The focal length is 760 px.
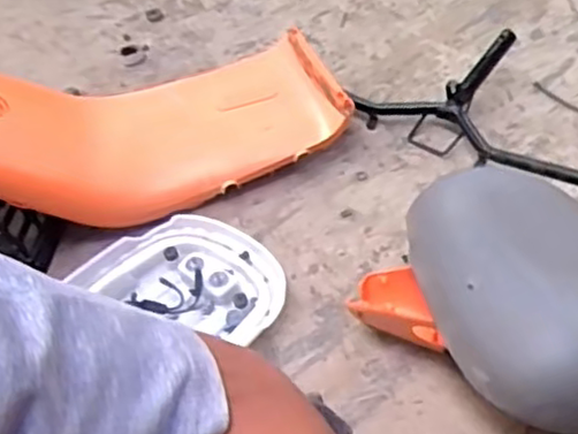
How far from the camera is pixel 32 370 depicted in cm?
28.1

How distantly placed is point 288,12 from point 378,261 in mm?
612

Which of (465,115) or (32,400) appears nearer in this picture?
(32,400)

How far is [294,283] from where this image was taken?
105.3 cm

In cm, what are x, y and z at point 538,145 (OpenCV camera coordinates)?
(40.0, -11.5, 119.7)

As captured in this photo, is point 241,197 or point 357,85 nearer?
point 241,197

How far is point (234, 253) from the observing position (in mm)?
1060

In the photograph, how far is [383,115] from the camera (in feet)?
4.108

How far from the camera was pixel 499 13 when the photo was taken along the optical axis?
1.419 meters

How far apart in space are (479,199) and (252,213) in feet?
1.212

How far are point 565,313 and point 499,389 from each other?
11.2 cm

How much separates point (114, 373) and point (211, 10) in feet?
4.110

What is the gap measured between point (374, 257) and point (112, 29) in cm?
71.9

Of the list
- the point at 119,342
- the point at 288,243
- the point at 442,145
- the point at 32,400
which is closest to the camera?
the point at 32,400

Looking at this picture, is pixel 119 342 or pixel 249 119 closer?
pixel 119 342

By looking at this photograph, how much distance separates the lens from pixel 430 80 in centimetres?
131.6

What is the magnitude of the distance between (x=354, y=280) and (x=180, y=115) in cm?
38.1

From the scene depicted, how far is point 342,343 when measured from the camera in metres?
0.980

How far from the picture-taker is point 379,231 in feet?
3.612

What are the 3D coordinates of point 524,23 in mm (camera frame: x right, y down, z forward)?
(438, -359, 1392)

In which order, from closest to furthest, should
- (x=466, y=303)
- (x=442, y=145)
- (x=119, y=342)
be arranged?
(x=119, y=342) → (x=466, y=303) → (x=442, y=145)

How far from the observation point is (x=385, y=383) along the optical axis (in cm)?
94.0

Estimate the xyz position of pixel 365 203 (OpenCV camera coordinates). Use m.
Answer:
(0.115, -0.021, 1.134)
